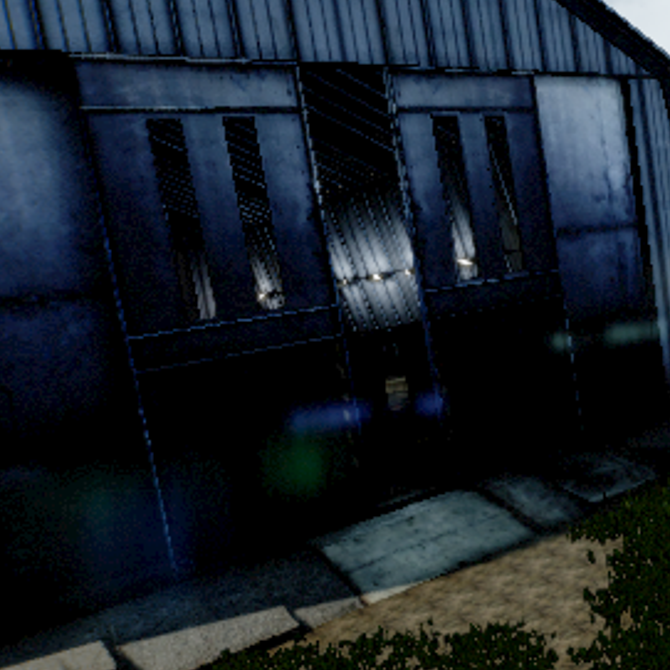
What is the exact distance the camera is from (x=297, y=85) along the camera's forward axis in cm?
1855

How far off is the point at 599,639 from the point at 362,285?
123 ft

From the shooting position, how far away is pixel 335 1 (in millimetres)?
19184

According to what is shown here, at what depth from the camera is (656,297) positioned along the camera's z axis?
23576mm

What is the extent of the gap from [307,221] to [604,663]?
38.0ft

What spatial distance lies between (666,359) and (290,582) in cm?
1423

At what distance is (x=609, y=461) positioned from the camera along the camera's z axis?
20062 millimetres

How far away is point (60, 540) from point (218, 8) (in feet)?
37.4

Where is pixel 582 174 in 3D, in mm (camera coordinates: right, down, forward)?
(7284, -4705, 22327)

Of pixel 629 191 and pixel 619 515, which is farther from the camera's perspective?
pixel 629 191

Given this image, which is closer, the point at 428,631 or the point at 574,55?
the point at 428,631

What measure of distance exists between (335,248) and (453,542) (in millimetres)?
33367

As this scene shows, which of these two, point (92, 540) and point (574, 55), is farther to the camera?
point (574, 55)

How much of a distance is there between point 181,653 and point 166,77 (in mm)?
11169

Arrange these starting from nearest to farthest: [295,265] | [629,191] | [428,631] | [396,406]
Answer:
1. [428,631]
2. [295,265]
3. [629,191]
4. [396,406]

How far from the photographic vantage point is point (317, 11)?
62.3ft

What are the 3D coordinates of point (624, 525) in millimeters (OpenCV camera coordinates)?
(6177, 4067, 15831)

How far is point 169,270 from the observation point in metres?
17.3

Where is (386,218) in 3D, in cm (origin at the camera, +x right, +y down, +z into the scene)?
(305, -607, 4227)

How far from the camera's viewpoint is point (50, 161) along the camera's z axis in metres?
17.1

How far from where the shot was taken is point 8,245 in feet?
55.0

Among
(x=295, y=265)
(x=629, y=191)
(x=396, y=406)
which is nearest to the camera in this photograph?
(x=295, y=265)

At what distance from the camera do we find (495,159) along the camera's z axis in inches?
1298
